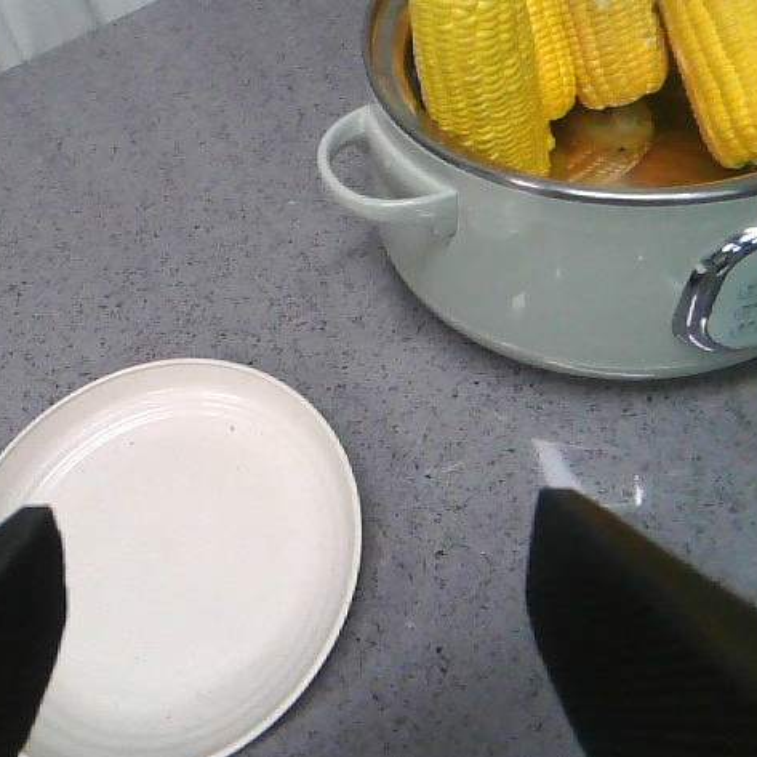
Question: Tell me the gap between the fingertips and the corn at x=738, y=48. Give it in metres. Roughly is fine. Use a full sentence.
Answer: The gap between the jaw tips and the corn at x=738, y=48 is about 0.33 m.

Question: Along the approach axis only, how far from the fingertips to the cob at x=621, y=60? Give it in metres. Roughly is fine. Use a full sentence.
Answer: Only counting the approach direction, the cob at x=621, y=60 is forward of the fingertip plane by 0.30 m.

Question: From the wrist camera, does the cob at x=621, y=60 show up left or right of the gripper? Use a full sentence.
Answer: To bring the tool in line with the cob at x=621, y=60, nudge it right.

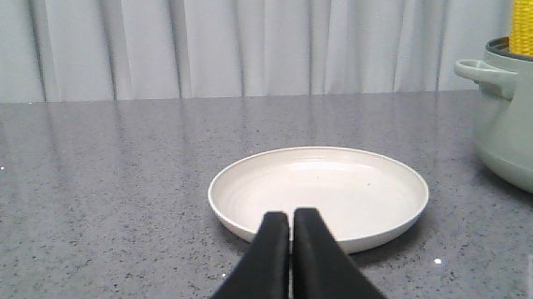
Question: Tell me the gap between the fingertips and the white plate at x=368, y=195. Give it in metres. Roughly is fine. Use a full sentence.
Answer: The gap between the jaw tips and the white plate at x=368, y=195 is about 0.33 m.

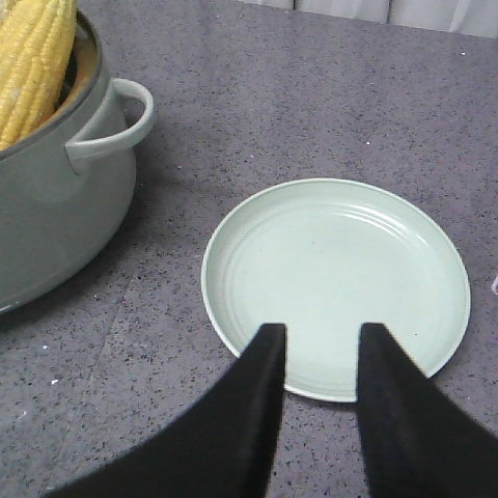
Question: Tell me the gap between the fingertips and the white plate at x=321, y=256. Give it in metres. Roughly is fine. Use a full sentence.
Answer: The gap between the jaw tips and the white plate at x=321, y=256 is about 0.29 m.

